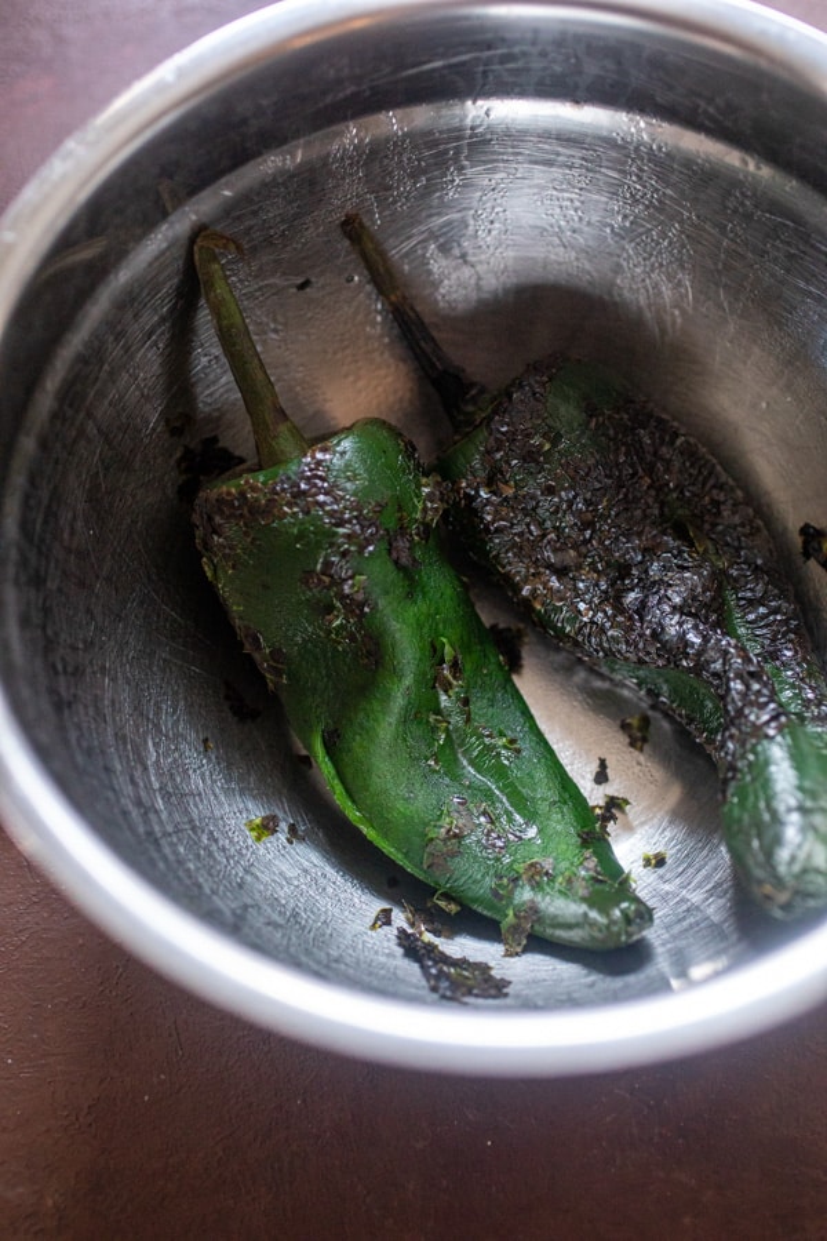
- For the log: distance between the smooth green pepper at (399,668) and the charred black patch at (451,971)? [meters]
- 0.058 m or so.
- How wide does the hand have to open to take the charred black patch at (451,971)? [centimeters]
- Close to 0.8 cm.
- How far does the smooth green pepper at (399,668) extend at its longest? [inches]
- I'd guess 6.1 in.
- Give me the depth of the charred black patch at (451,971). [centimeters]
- I'd say 27.7 cm.
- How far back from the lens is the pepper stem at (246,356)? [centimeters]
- I'd say 29.5 cm.
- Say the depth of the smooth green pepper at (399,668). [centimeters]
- Looks like 29.1 cm.
